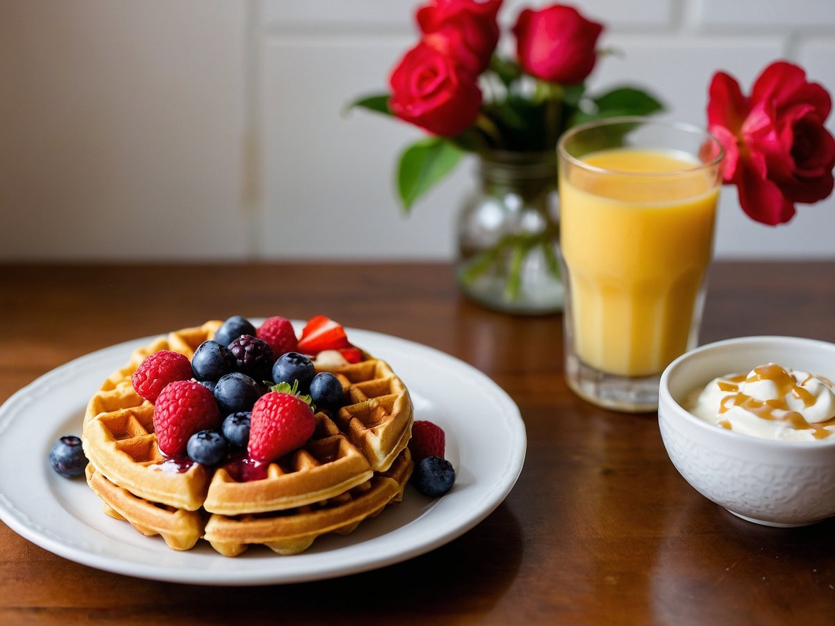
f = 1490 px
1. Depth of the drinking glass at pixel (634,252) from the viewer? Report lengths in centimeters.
It's about 72.8 cm away.
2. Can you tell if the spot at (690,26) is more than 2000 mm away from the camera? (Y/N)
N
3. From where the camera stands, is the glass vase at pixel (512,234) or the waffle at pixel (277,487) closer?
Closer: the waffle
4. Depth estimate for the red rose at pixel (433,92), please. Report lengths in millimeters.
About 779 mm from the camera.
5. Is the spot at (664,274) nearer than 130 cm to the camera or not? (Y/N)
Y
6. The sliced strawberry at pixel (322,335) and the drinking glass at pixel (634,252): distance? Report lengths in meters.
approx 0.158 m
